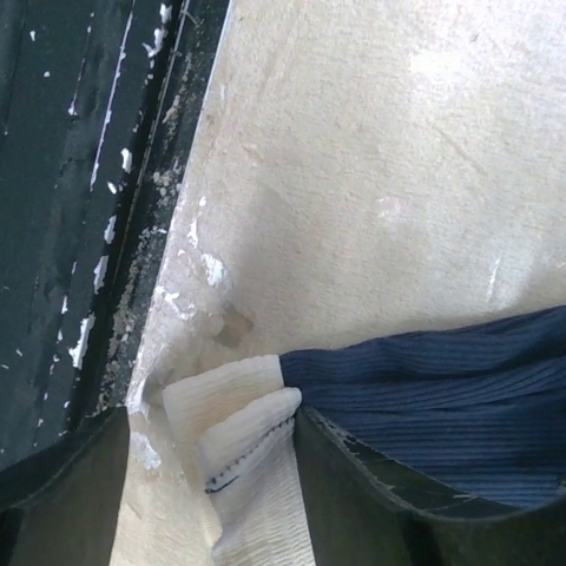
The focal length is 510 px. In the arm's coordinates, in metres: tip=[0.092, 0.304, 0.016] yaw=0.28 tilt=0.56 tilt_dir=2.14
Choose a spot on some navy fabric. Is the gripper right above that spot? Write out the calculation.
Navy fabric: at (453, 397)
Going straight down, the gripper lands at: (215, 400)
Gap right in the picture ≈ 0.065 m
Gap up in the picture ≈ 0.009 m
Picture right, in the arm's axes = (cos(yaw), sin(yaw)) = (cos(0.28), sin(0.28)) = (0.961, 0.276)
Picture up, in the arm's axes = (-sin(yaw), cos(yaw)) = (-0.276, 0.961)
Move = gap right × picture right + gap up × picture up = 0.065 × (0.961, 0.276) + 0.009 × (-0.276, 0.961) = (0.060, 0.027) m
Target = tip + move = (0.092, 0.304) + (0.060, 0.027) = (0.152, 0.331) m
Distance to move = √(0.060² + 0.027²) = 0.066 m
Lined up (within 0.02 m)? 0.066 ≥ 0.02, so no
